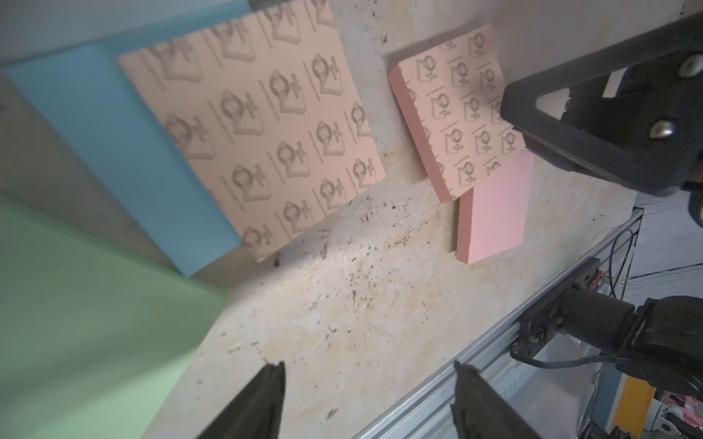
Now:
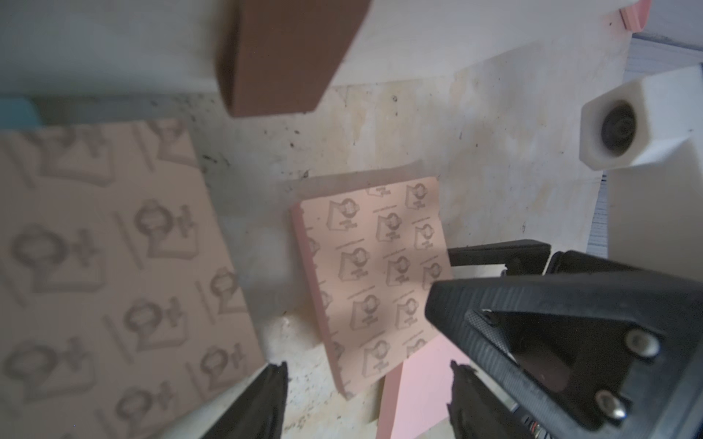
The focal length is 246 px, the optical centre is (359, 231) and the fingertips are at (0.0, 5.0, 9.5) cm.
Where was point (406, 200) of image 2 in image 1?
[469, 50]
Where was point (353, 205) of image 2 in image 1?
[432, 60]
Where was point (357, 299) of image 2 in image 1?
[447, 132]
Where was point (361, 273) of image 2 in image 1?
[446, 113]
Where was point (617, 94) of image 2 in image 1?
out of view
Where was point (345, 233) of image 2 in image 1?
[430, 83]
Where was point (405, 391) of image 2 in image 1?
[475, 224]
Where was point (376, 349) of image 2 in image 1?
[465, 168]
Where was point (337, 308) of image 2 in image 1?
[435, 138]
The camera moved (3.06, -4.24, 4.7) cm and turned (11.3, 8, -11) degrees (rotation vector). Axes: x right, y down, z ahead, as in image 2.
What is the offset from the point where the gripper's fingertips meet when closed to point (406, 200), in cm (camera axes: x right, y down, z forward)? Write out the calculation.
Match in image 1: (469, 50)
Lens distortion: small, but non-square pixels can throw off triangulation
Depth by eye: about 11.1 cm
Right of the camera = (x - centre x) * depth / focal length = (406 - 359) * 11.1 / 246 = 2.1 cm
Down from the camera = (y - centre y) * depth / focal length = (200 - 231) * 11.1 / 246 = -1.4 cm
From the fingertips = (right, down, depth) - fingertips = (2.1, -1.4, 11.1) - (0.0, 5.0, 9.5) = (2.1, -6.4, 1.6) cm
Between the fingers? no
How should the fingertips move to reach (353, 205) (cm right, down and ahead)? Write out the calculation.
Match in image 1: (432, 60)
Lens distortion: small, but non-square pixels can throw off triangulation
Depth by eye: about 9.8 cm
Right of the camera = (x - centre x) * depth / focal length = (353 - 359) * 9.8 / 246 = -0.2 cm
Down from the camera = (y - centre y) * depth / focal length = (205 - 231) * 9.8 / 246 = -1.0 cm
From the fingertips = (right, down, depth) - fingertips = (-0.2, -1.0, 9.8) - (0.0, 5.0, 9.5) = (-0.2, -6.0, 0.3) cm
Between the fingers? no
